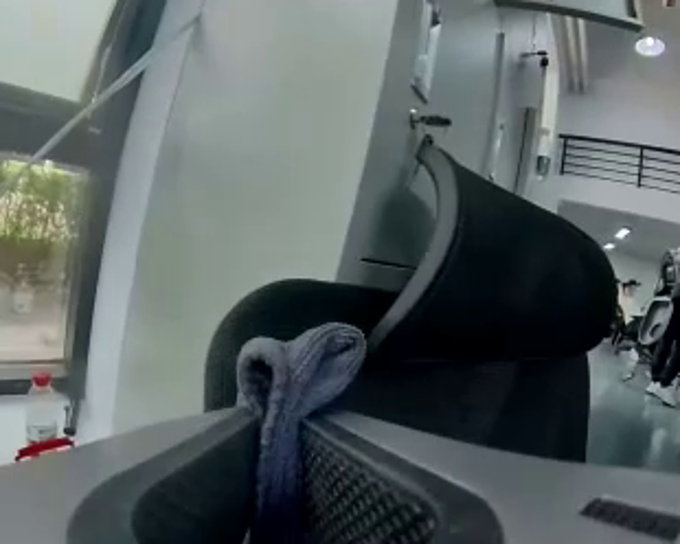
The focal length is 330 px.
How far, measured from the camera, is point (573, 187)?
19.721ft

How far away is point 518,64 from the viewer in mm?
612

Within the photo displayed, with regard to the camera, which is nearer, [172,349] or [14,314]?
[172,349]

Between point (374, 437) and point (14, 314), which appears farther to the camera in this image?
point (14, 314)

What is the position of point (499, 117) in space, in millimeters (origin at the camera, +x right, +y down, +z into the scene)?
(280, -258, 529)

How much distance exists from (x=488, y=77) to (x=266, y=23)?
33.6 centimetres

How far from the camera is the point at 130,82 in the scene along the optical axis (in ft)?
1.998

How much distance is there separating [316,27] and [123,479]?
1.241 ft

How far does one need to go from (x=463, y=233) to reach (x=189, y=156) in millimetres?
398

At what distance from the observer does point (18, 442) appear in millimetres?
494

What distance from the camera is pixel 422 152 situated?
251mm

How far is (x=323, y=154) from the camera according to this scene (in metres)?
0.280

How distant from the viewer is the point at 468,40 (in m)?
0.372

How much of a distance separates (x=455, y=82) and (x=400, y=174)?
16.9 cm

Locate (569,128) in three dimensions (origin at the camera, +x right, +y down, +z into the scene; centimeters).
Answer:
(465.7, -272.8, 587.0)

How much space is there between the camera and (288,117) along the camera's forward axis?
1.010 ft
